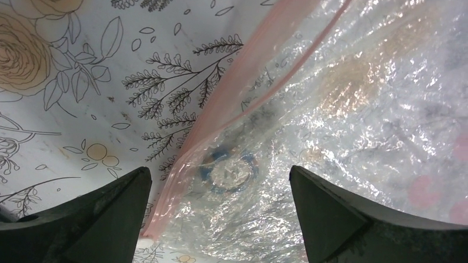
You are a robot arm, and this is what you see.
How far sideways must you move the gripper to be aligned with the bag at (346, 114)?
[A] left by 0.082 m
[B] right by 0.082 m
B
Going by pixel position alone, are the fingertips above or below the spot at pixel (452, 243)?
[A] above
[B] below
A
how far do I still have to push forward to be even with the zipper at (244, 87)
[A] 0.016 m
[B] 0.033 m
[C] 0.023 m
B
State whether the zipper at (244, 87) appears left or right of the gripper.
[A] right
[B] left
A
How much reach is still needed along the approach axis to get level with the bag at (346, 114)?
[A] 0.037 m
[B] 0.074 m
A
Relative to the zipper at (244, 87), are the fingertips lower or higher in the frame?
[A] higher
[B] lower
B
